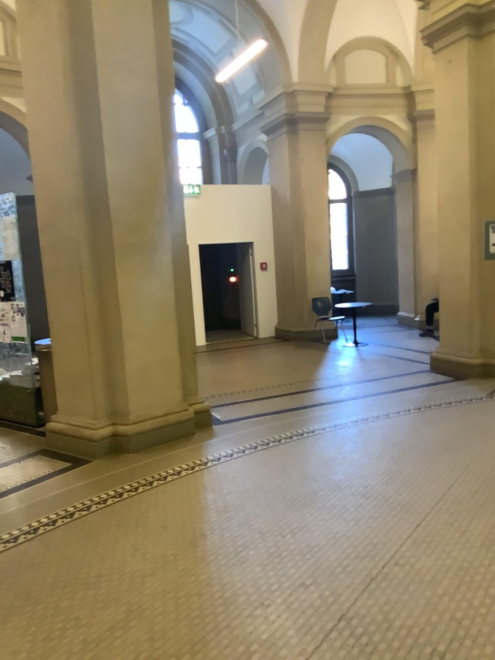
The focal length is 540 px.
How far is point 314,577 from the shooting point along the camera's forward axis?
2.64 meters

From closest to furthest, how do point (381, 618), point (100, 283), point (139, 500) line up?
point (381, 618), point (139, 500), point (100, 283)

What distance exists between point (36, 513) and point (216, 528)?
122cm

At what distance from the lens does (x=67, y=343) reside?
15.7ft

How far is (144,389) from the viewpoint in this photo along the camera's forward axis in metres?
4.81

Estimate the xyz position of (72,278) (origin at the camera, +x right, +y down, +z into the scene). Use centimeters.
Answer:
(-150, -38, 469)

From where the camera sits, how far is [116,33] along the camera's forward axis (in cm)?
449

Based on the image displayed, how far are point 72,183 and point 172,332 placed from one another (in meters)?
1.55

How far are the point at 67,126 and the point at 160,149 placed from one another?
0.78 m

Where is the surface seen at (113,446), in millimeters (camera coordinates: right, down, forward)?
(-1142, 1059, 4668)

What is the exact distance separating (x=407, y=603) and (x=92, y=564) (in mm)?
1594

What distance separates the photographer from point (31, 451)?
15.7 ft

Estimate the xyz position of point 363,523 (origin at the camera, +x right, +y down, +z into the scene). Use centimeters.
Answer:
(68, 116, 313)

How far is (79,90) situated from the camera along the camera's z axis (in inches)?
176

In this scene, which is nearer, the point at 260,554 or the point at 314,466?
the point at 260,554

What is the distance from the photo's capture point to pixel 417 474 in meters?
3.75

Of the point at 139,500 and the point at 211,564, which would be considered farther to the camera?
the point at 139,500

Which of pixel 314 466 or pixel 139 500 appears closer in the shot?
pixel 139 500

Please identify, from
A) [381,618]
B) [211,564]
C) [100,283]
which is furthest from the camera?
[100,283]

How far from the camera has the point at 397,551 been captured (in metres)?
2.81

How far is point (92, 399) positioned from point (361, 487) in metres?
2.38

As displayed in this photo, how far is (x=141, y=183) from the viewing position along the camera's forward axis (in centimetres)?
467

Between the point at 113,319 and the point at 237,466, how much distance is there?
1.65 m
